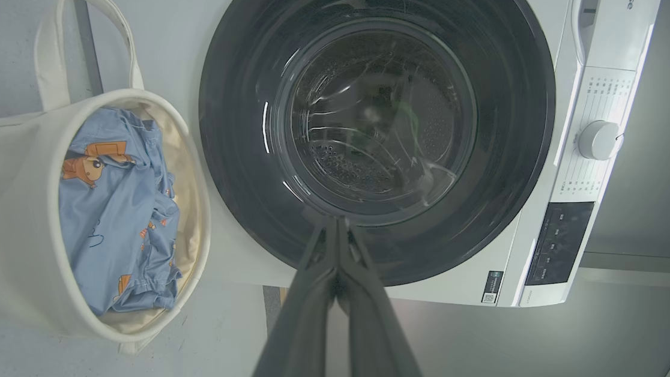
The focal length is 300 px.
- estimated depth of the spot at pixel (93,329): 29 cm
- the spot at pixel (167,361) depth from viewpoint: 74 cm
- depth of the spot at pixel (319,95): 46 cm
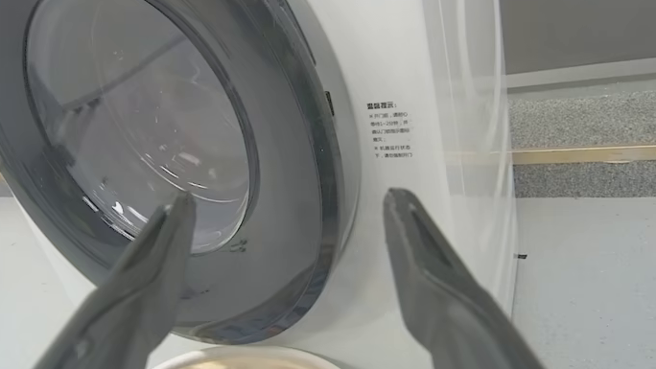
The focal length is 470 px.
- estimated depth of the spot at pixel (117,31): 43 cm
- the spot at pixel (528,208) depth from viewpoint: 100 cm
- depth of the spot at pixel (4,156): 53 cm
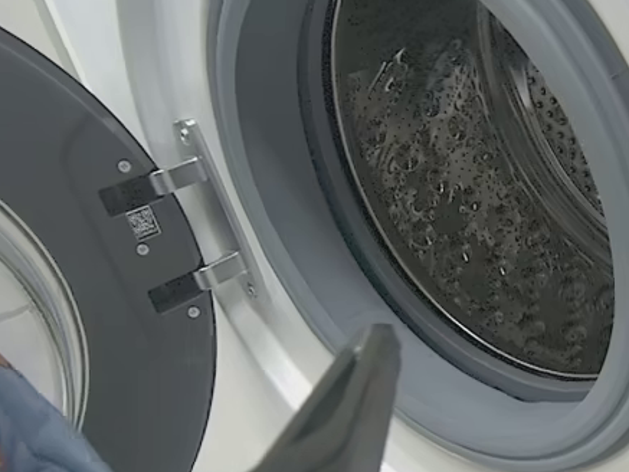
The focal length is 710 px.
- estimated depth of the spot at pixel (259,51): 45 cm
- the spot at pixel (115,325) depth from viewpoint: 52 cm
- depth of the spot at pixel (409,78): 63 cm
